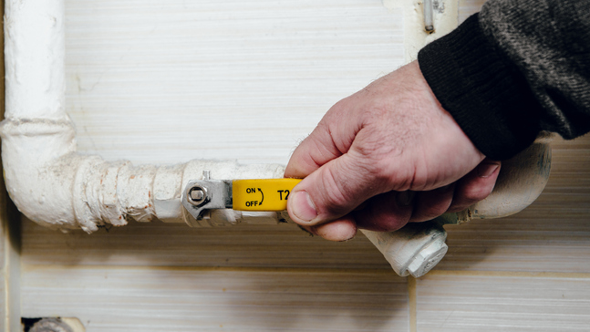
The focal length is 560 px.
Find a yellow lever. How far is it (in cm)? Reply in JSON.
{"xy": [262, 194], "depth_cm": 38.1}
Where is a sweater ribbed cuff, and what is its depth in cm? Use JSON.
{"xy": [481, 90], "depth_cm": 33.7}
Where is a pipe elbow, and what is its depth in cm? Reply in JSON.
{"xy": [518, 181], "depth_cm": 42.1}
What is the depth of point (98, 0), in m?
0.530
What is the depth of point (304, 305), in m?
0.522
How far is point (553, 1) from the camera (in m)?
0.318
